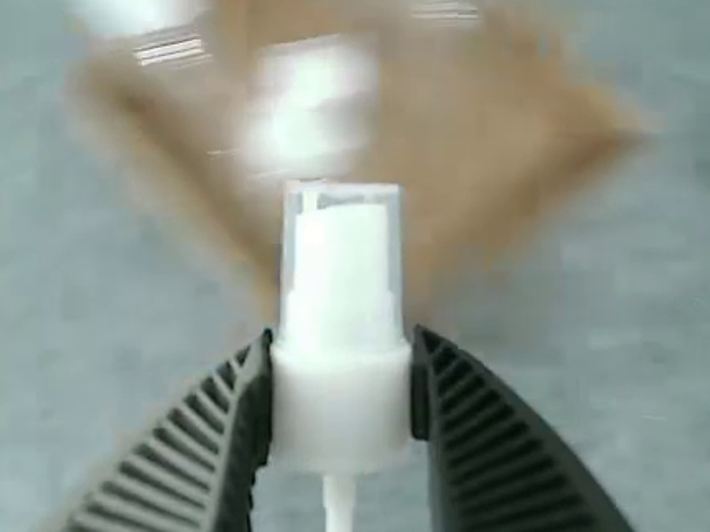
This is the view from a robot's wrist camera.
- The point at (x=514, y=374) is how far from the camera?
- ~29.9 cm
- Compare the depth of the point at (x=326, y=117) and the point at (x=376, y=369). Which is farther?
- the point at (x=326, y=117)
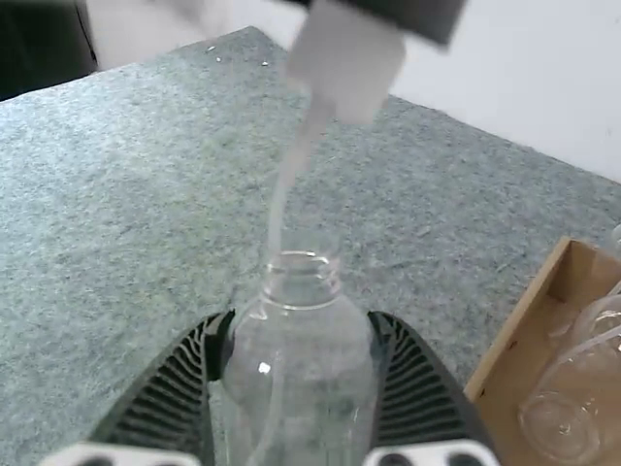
- The point at (x=232, y=246) is how far from the camera?
- ~30.8 cm
- Compare the depth of the point at (x=251, y=22) and the point at (x=314, y=48). Which is farther?
- the point at (x=251, y=22)
